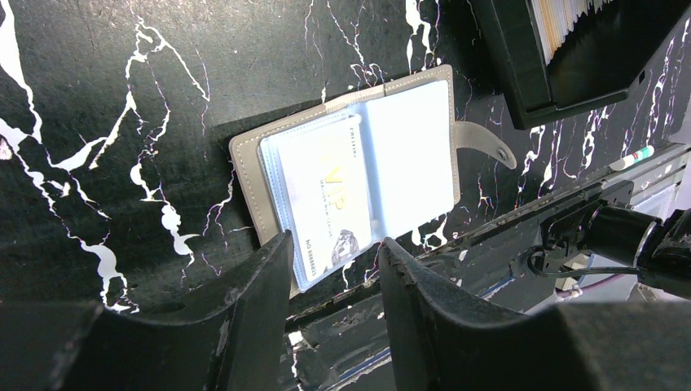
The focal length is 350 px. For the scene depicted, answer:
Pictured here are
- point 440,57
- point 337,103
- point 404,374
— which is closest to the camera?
point 404,374

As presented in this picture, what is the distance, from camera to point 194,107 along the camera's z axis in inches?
6.47

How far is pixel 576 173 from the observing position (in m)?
0.39

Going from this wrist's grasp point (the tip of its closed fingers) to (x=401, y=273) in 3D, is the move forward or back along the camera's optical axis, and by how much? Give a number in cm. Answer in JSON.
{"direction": "back", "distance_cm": 4.9}

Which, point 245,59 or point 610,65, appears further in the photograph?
point 610,65

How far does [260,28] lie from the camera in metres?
0.17

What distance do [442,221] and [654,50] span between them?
185 mm

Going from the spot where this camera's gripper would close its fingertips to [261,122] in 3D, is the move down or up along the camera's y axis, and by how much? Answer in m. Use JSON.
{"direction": "up", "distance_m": 0.058}

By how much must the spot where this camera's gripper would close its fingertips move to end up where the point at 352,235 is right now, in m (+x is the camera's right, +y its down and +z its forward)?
(0.011, 0.005, 0.074)

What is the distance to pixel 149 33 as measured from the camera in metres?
0.15

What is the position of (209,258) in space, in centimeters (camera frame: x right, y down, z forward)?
(-7.0, 3.2, 19.0)

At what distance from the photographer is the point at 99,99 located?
5.68 inches

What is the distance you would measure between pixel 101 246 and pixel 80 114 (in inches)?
2.34

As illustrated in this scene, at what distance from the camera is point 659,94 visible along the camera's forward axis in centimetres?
44.3

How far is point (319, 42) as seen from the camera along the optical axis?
18.7 cm

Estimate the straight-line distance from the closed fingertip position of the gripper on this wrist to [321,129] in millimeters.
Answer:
67

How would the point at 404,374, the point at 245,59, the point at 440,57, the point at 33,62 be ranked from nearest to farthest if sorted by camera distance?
the point at 404,374
the point at 33,62
the point at 245,59
the point at 440,57

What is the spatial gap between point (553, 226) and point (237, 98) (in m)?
0.36

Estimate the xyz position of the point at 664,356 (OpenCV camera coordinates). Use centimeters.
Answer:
(2.8, 1.4, 3.1)

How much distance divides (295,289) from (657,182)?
609 millimetres

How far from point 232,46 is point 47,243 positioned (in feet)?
0.39

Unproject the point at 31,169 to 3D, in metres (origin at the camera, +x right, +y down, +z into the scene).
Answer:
(-0.123, -0.012, 0.139)

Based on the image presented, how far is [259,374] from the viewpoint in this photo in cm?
9.0

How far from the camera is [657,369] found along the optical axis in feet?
0.10

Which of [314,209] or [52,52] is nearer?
[52,52]

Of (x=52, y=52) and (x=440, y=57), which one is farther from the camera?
(x=440, y=57)

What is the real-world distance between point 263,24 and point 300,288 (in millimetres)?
147
